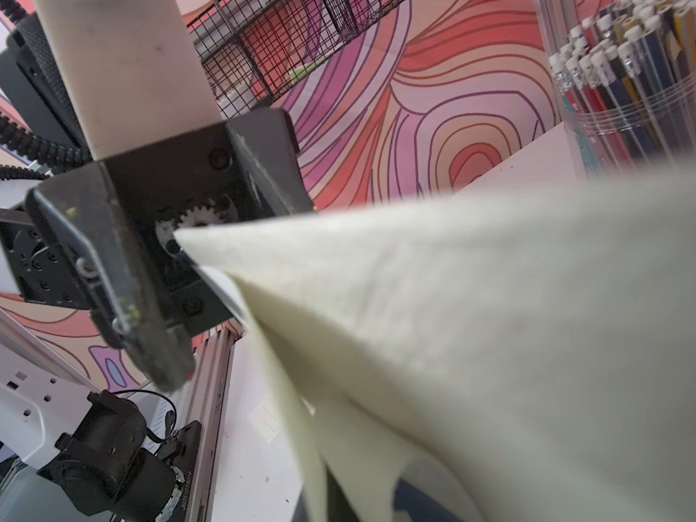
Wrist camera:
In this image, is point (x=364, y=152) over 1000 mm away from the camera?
No.
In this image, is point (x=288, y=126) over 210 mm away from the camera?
No.
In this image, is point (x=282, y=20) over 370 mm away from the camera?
Yes.
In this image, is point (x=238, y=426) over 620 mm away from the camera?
No.
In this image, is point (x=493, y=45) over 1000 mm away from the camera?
No.
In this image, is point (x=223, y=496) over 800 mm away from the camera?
No.
